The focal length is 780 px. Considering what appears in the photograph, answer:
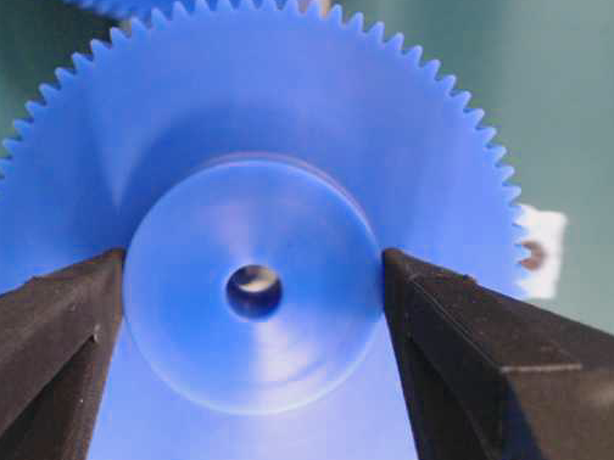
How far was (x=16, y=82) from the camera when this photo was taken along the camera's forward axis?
270 millimetres

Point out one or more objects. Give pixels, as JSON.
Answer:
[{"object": "small gear", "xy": [252, 99]}]

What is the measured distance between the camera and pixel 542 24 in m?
0.274

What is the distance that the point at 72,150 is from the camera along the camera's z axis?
0.165m

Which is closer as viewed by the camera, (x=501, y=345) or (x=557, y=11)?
(x=501, y=345)

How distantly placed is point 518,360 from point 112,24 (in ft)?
0.699

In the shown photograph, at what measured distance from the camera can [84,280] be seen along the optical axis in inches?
5.48

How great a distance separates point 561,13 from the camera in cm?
27.4

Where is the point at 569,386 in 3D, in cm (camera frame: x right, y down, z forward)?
(3.1, 1.9, 9.3)

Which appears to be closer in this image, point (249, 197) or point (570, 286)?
point (249, 197)

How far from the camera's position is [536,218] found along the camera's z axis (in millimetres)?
283

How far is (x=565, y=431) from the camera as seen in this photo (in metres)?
0.088

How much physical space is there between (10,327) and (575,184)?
0.223 m

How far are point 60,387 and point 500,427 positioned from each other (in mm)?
76

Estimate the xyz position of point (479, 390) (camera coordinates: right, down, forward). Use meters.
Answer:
(0.024, 0.022, 0.107)

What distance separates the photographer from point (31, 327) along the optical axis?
0.114 meters

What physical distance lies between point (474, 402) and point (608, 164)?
0.198m

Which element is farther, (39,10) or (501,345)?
(39,10)
